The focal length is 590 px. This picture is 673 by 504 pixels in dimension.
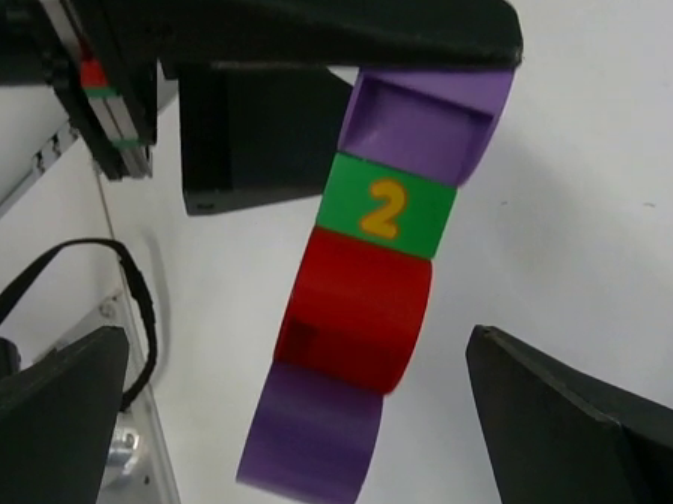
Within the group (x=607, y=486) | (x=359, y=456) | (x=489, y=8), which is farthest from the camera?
(x=359, y=456)

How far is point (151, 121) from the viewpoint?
13.9 cm

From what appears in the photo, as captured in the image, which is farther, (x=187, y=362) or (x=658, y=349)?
(x=187, y=362)

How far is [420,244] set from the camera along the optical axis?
14.6 centimetres

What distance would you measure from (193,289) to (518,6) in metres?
0.303

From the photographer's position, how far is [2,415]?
0.086m

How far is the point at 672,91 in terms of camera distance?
1.023ft

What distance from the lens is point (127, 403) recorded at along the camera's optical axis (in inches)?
17.32

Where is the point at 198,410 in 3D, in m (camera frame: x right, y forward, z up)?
(-0.101, 0.422, -0.115)

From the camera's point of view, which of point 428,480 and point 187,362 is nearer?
point 428,480

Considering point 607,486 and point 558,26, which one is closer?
point 607,486

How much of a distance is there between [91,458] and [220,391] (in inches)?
11.86

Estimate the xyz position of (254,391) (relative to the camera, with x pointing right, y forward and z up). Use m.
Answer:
(-0.056, 0.400, -0.095)

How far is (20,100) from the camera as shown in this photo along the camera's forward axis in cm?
59.1

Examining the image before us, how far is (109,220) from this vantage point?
0.538m

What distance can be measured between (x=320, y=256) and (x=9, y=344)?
1.044 ft

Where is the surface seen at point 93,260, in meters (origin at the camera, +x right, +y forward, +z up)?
(-0.221, 0.524, -0.008)

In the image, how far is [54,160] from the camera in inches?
24.27

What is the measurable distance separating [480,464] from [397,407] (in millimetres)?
56

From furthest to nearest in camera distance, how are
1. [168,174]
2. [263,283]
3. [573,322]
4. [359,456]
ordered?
[168,174] → [263,283] → [573,322] → [359,456]

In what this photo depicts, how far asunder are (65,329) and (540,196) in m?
0.417

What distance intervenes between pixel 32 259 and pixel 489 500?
0.489 m

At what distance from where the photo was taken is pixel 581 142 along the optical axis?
0.329m
